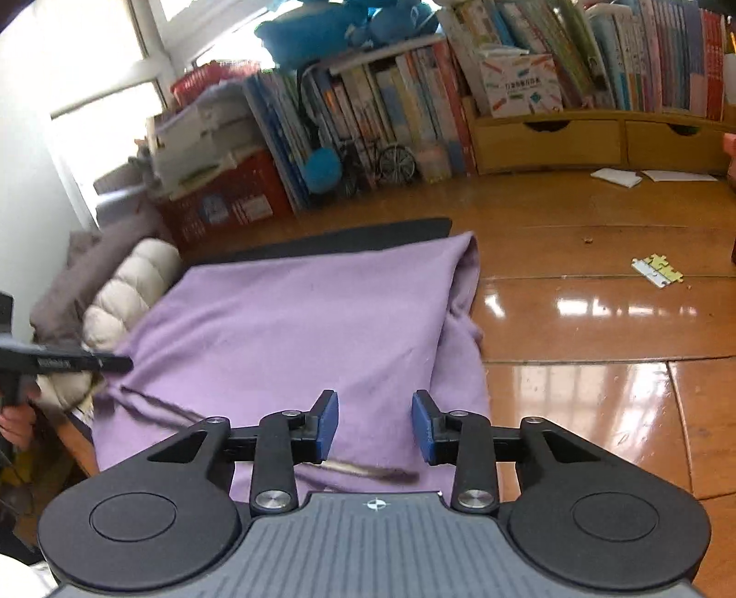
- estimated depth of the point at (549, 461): 0.066 meters
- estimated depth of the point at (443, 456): 0.089 meters
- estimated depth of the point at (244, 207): 0.643 meters
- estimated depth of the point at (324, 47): 0.447 meters
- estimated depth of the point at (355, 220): 0.491 meters
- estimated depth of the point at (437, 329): 0.181 meters
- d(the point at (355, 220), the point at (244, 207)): 0.296 meters
